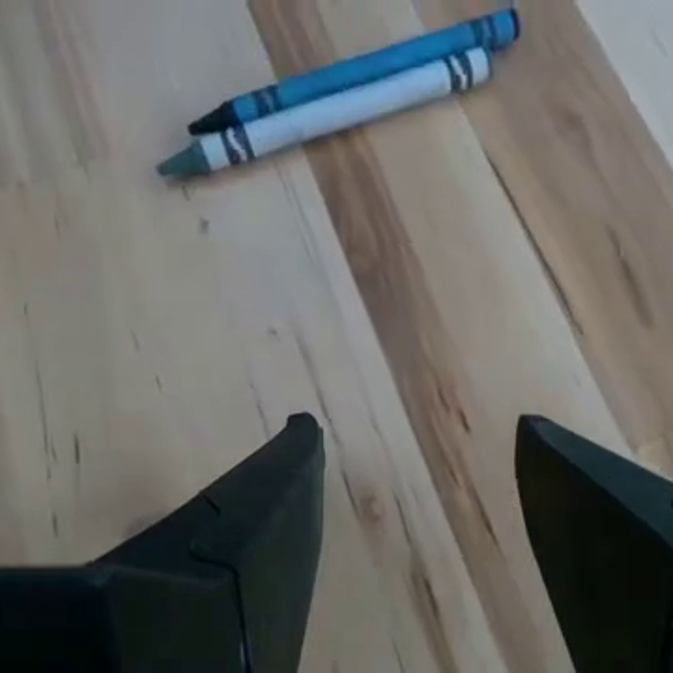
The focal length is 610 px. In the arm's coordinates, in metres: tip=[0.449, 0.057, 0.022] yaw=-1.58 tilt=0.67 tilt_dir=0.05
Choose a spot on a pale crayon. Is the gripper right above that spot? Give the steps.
Pale crayon: at (350, 109)
Where the gripper would land: (426, 457)
Error right in the picture ~ -0.018 m
Error up in the picture ~ 0.088 m
Picture right, in the arm's axes = (cos(yaw), sin(yaw)) = (cos(-1.58), sin(-1.58)) = (-0.009, -1.000)
Picture up, in the arm's axes = (-sin(yaw), cos(yaw)) = (1.000, -0.009)
Move = error right * picture right + error up * picture up = -0.018 * (-0.009, -1.000) + 0.088 * (1.000, -0.009) = (0.088, 0.017) m
Target = tip + move = (0.449, 0.057) + (0.088, 0.017) = (0.537, 0.074) m
Distance to move = sqrt(0.088**2 + 0.017**2) = 0.090 m
Lined up (within 0.02 m)? 0.090 >= 0.02, so no
